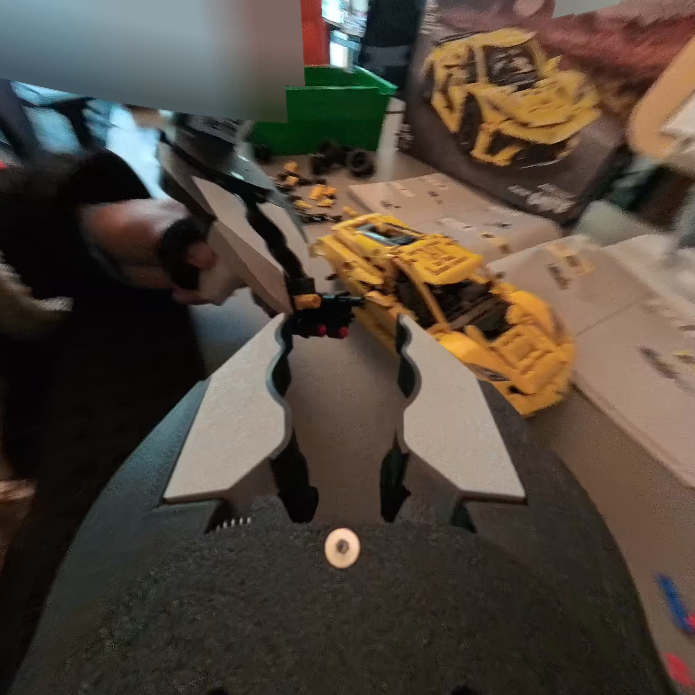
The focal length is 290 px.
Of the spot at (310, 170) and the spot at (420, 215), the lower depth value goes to the spot at (420, 215).
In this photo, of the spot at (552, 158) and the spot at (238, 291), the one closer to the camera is the spot at (238, 291).
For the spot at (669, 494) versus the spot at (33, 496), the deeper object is the spot at (669, 494).
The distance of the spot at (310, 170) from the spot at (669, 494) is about 593 mm.
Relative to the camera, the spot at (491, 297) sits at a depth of 263 mm.
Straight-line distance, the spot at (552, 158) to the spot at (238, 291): 471 mm.
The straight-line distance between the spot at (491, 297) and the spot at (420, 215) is 231 mm.
